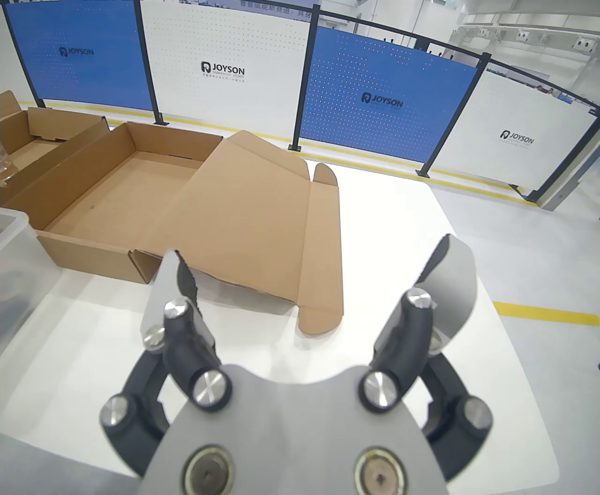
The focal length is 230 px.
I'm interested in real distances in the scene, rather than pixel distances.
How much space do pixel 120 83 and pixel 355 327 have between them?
10.287 feet

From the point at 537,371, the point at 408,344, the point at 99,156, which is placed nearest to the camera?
the point at 408,344

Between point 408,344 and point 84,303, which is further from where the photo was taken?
point 84,303

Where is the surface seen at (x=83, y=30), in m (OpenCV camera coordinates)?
(-2.019, -1.931, 1.772)

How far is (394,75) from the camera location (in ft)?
6.256

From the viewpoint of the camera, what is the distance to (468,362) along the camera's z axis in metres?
0.287

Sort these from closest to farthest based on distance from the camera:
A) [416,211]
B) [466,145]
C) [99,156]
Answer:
[99,156]
[416,211]
[466,145]

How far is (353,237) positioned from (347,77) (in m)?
2.138

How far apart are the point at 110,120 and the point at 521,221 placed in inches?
169.68

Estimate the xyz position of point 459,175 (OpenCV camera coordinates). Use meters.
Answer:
(1.870, -0.746, 2.581)

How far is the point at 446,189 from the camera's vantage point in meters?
2.307

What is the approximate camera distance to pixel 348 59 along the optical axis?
73.52 inches

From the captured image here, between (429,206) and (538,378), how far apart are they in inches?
53.84

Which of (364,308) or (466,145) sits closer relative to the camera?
(364,308)

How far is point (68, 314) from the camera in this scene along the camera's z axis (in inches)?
9.69

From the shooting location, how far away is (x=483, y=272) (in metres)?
1.548

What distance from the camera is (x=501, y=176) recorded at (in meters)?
2.430

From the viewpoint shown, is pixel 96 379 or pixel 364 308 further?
pixel 364 308

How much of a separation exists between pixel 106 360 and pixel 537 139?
3.394 metres

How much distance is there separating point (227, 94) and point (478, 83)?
2.308m

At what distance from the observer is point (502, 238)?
187.4 cm

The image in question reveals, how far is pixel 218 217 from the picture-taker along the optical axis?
0.324 metres

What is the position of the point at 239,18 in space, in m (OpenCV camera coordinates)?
(-0.503, -1.812, 1.732)
